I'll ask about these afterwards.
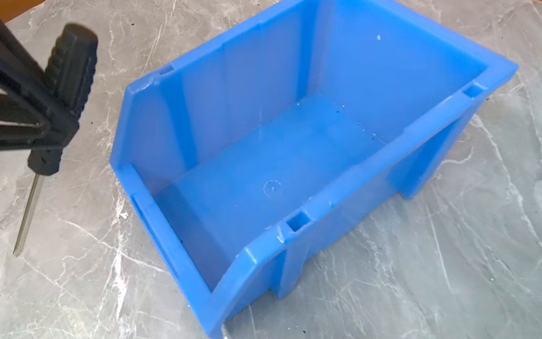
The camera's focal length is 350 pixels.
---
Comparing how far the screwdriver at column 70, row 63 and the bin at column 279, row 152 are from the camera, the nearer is the screwdriver.
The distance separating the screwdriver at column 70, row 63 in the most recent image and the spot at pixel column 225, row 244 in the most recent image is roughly 7.4 inches.
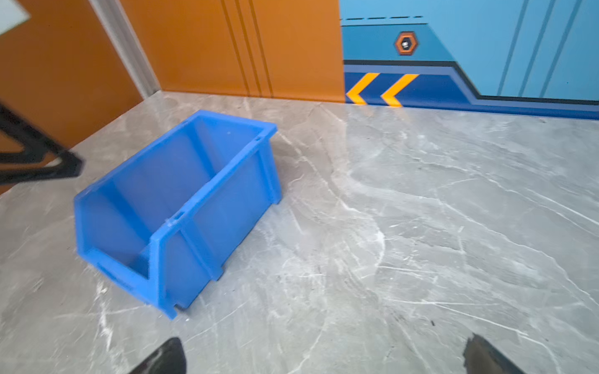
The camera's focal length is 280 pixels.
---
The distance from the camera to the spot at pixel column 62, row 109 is 29.0 inches.
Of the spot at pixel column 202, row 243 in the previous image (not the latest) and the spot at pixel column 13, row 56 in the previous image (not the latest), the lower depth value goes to the spot at pixel column 13, row 56 in the previous image (not the latest).
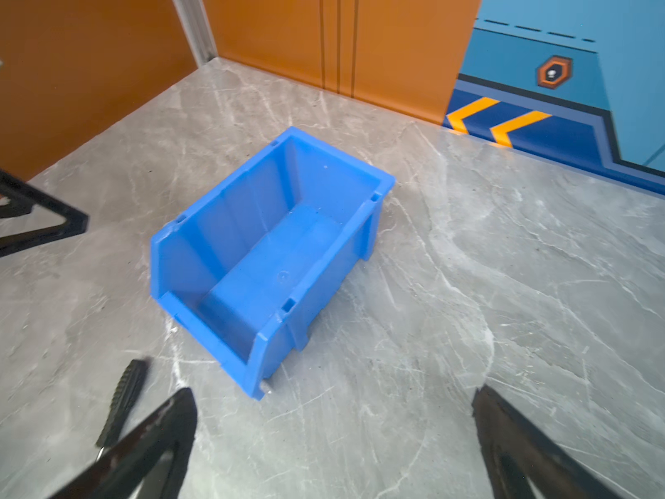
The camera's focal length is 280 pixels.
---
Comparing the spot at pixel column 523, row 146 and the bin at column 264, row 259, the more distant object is the spot at pixel column 523, row 146.
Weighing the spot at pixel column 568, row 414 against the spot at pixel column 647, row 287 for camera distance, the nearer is the spot at pixel column 568, row 414.
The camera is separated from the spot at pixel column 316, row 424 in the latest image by 11.1 inches.
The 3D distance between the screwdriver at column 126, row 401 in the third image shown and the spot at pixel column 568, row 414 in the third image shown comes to 17.5 inches.
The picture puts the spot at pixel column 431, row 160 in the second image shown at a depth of 17.9 inches.
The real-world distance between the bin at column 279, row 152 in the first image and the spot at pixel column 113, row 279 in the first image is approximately 7.3 inches.
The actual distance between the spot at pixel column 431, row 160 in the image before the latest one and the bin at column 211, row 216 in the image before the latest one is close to 13.8 inches.
